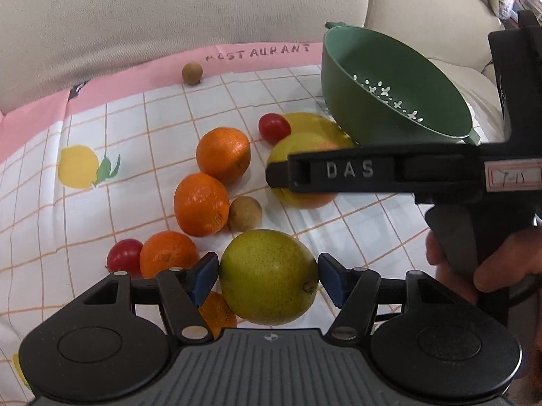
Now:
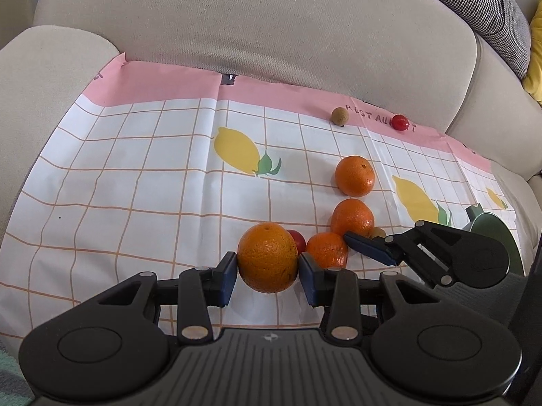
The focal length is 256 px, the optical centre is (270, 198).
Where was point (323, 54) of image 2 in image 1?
[169, 15]
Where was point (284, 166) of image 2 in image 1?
[123, 162]
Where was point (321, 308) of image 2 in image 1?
hidden
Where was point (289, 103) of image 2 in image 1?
[134, 85]
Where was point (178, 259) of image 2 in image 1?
[45, 302]
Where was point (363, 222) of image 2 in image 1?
[197, 203]
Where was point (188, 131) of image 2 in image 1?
[39, 168]
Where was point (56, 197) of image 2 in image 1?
out of view
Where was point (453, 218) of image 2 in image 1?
hidden
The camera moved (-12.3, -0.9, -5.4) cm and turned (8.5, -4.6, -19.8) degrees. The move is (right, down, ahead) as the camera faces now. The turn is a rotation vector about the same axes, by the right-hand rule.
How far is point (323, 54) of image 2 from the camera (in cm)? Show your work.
In image 1: (169, 15)
Lens distortion: too large to triangulate
Estimated depth ~ 38.6 cm
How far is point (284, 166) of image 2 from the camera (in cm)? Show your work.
In image 1: (123, 162)
Lens distortion: too large to triangulate
Estimated depth ~ 28.4 cm
